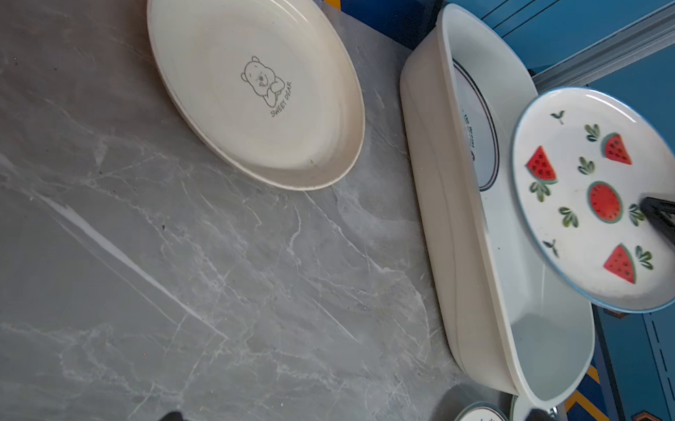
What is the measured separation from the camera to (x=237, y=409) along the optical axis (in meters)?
0.235

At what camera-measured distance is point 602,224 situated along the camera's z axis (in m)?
0.303

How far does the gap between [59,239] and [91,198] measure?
0.091 feet

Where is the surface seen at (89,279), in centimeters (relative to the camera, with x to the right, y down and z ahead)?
(-14.1, 3.8, 20.5)

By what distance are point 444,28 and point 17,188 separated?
1.301 ft

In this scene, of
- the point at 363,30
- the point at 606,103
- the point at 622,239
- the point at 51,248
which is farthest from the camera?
the point at 363,30

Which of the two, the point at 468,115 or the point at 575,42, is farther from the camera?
the point at 575,42

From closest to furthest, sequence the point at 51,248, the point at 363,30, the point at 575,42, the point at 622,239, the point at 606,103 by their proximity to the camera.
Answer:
the point at 51,248, the point at 622,239, the point at 606,103, the point at 363,30, the point at 575,42

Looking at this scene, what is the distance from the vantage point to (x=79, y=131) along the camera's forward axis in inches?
8.76

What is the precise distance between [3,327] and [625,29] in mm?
833

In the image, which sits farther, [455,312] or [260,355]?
[455,312]

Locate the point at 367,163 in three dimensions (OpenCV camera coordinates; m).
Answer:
(0.034, -0.049, 0.393)

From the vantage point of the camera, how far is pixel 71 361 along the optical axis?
19.0cm

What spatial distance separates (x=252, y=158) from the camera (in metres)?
0.293

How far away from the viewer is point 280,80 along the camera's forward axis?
335 mm

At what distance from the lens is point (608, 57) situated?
603mm

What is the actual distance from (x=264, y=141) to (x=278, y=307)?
0.131 m

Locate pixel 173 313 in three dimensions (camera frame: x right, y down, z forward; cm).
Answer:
(-10.6, 6.3, 22.7)

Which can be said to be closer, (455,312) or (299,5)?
(299,5)

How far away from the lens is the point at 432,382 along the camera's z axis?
0.374 m

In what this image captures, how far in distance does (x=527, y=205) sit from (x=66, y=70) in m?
0.343

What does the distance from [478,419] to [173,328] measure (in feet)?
1.167

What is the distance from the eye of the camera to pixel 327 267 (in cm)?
31.8
